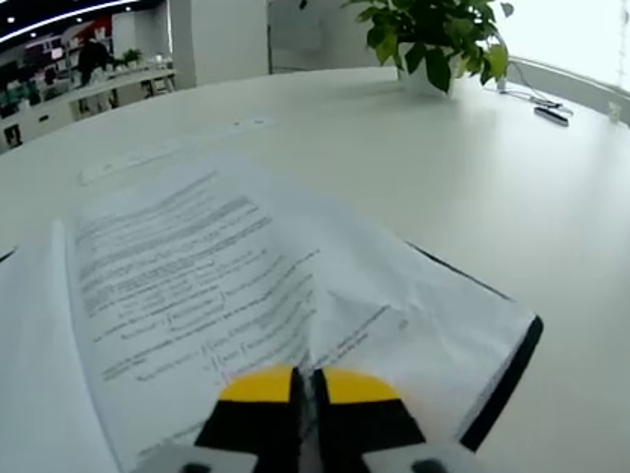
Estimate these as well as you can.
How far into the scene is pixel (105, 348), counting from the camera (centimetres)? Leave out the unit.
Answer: 12.4
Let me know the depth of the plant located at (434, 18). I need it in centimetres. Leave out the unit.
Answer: 53.8
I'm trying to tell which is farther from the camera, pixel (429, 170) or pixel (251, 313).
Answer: pixel (429, 170)
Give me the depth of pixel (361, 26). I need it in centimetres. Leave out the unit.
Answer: 233.5
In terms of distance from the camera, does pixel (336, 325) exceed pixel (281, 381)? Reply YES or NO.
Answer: YES
